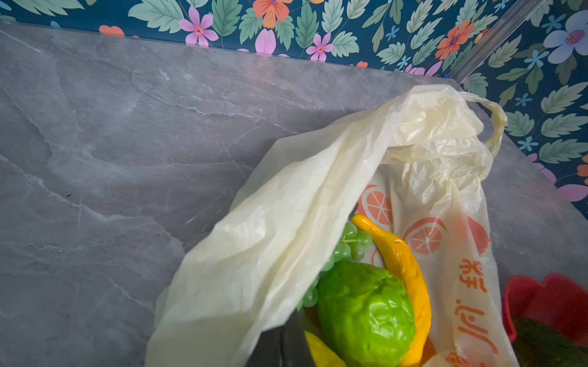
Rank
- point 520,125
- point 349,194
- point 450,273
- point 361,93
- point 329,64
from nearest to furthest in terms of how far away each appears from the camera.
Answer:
point 349,194
point 450,273
point 361,93
point 329,64
point 520,125

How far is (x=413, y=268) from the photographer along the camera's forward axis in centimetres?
20.4

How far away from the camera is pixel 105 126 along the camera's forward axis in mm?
229

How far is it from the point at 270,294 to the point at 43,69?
36.7 centimetres

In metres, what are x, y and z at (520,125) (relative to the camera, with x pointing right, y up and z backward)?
(0.600, 0.141, -0.517)

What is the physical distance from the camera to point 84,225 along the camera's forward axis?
7.00 inches

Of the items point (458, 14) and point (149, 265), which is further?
point (458, 14)

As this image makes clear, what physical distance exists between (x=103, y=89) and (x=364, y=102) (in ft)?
1.340

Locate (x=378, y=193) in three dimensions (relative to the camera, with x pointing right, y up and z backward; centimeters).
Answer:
(13.1, -1.1, -27.9)

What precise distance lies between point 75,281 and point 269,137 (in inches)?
9.15

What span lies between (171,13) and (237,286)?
42.2 centimetres

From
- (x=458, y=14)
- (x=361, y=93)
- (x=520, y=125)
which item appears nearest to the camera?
(x=361, y=93)

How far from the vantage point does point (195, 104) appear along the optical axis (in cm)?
28.0

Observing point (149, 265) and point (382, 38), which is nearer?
point (149, 265)

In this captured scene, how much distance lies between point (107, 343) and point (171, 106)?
23.6 cm

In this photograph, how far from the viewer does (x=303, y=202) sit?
9.0cm

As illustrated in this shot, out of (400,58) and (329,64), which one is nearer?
(329,64)

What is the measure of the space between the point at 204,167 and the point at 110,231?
101mm

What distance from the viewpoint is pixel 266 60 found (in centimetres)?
38.2

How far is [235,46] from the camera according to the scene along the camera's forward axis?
0.393m

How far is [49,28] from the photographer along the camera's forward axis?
0.286 meters

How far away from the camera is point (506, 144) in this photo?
0.476 m

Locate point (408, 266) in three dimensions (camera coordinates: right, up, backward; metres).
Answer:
(0.127, -0.076, -0.205)
